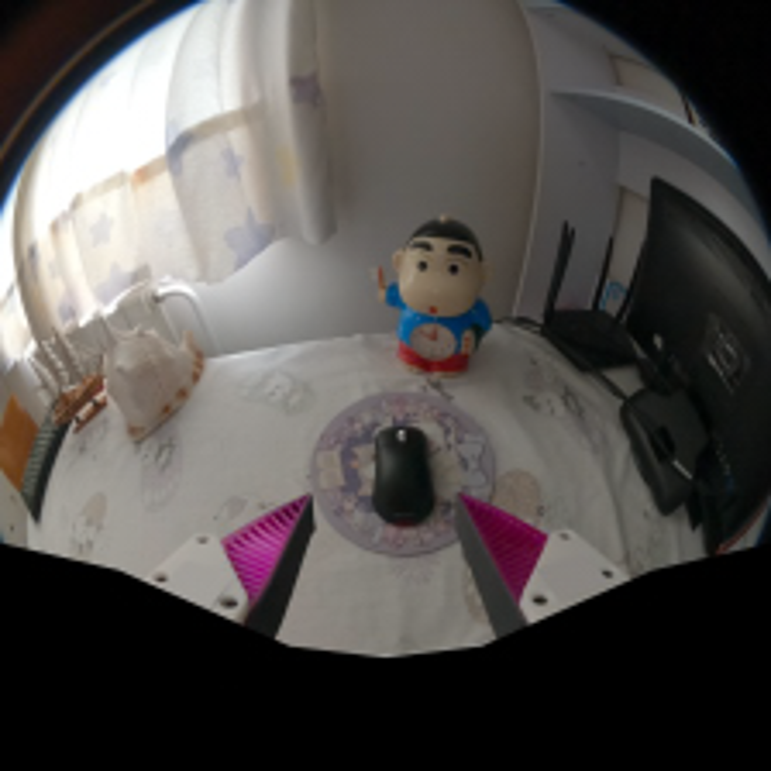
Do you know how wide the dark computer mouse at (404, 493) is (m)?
It's about 0.06 m across.
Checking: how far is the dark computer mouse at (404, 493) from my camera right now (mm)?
Looks like 303 mm.
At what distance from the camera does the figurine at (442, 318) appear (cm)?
I'd estimate 38 cm.
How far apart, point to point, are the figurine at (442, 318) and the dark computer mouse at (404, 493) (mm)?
About 220 mm apart.
